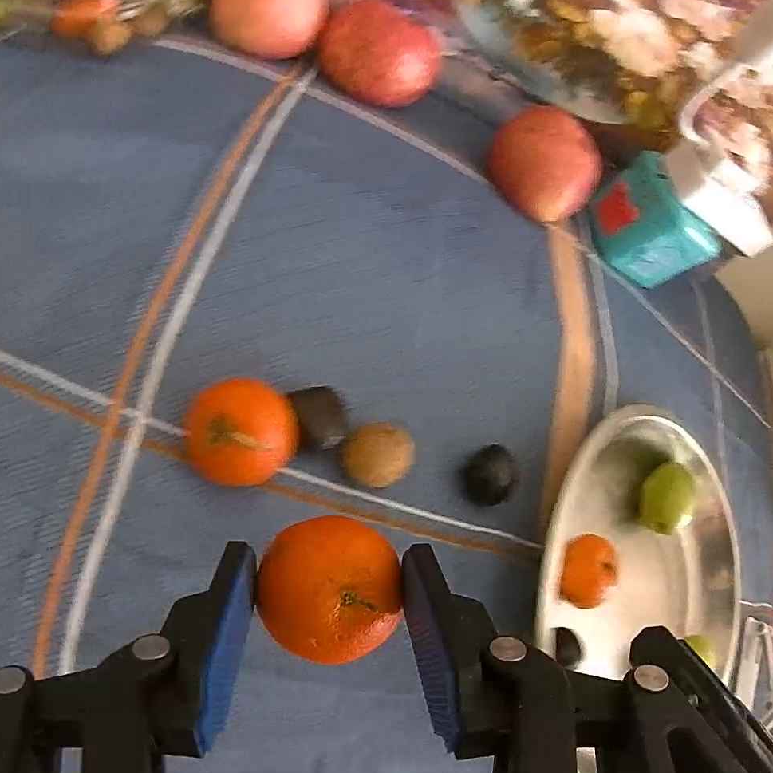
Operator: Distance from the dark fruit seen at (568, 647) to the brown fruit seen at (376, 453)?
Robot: Approximately 13.1 cm.
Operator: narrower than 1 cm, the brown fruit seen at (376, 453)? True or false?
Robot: False.
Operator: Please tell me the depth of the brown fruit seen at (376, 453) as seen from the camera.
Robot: Approximately 18.1 cm.
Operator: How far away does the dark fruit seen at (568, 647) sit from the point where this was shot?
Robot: Approximately 18.9 cm.
